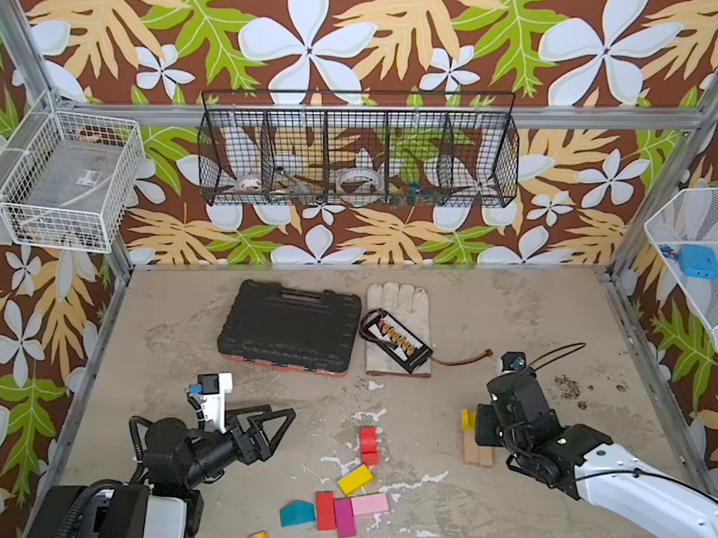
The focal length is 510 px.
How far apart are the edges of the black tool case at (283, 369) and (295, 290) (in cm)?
19.6
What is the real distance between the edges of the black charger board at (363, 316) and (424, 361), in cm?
16.1
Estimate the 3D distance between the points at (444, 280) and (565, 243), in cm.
30.4
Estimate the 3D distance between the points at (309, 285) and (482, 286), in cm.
40.4
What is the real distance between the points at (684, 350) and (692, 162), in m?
0.370
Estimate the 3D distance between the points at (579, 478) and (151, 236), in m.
1.020
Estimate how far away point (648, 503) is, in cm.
51.9
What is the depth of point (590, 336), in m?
1.113
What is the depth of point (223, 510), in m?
0.877
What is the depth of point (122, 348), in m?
1.101
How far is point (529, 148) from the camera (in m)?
1.020
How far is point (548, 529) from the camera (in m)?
0.859
